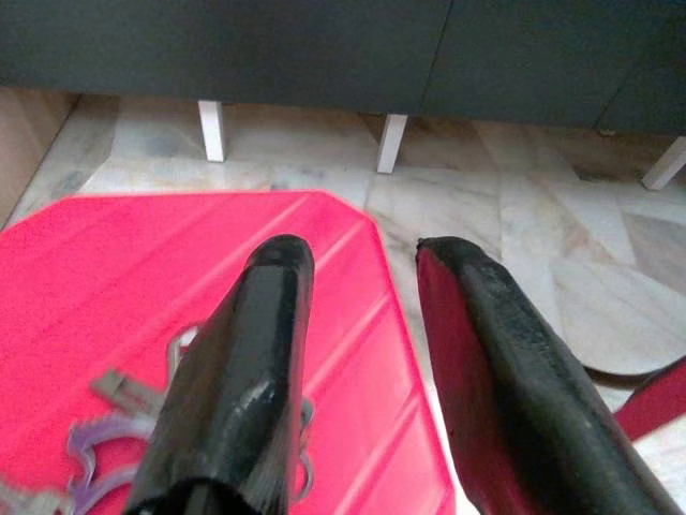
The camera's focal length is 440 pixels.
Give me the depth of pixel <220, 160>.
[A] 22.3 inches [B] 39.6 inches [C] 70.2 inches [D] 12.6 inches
[B]
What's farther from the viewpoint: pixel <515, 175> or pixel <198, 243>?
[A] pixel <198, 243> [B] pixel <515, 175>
[B]
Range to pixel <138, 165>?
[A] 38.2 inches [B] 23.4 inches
[A]
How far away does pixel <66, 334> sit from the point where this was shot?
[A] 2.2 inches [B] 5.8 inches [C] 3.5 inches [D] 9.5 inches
[D]
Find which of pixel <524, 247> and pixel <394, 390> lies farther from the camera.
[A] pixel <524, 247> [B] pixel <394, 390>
[A]
